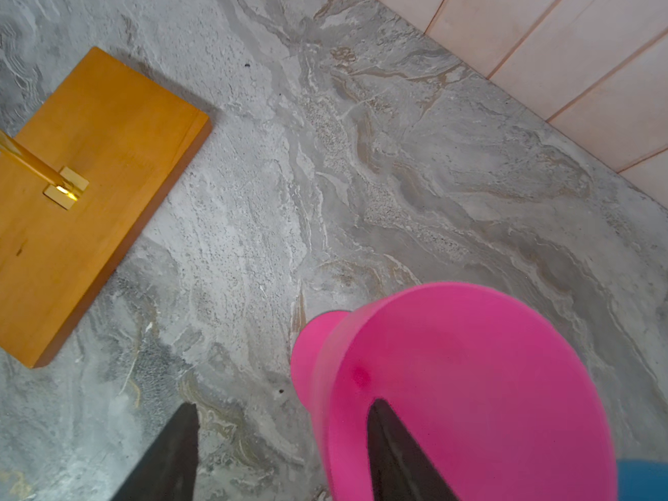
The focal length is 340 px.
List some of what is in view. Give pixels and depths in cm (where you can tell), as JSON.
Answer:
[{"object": "pink wine glass", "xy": [478, 374]}, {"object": "table", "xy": [346, 136], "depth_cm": 30.2}]

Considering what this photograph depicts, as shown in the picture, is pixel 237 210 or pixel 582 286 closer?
pixel 237 210

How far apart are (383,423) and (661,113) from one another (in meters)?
0.367

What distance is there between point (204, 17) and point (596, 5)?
32.2cm

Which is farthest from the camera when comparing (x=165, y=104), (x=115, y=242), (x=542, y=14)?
(x=542, y=14)

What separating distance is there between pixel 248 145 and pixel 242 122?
0.022 m

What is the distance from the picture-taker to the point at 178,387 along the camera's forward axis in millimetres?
238

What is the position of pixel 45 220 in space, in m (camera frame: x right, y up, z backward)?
(-0.215, 0.020, -0.223)

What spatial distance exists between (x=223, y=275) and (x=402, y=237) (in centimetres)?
14.9

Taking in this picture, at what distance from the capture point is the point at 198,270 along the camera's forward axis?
0.254 metres

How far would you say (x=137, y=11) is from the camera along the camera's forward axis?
287 millimetres

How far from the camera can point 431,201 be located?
1.003 feet

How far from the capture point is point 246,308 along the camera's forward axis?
0.257 m

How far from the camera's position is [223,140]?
0.916 feet

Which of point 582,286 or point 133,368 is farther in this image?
point 582,286

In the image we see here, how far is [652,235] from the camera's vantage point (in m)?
0.339

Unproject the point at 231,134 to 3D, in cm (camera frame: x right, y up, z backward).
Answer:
(-9.1, 9.5, -28.2)

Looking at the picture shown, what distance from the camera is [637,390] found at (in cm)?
30.8
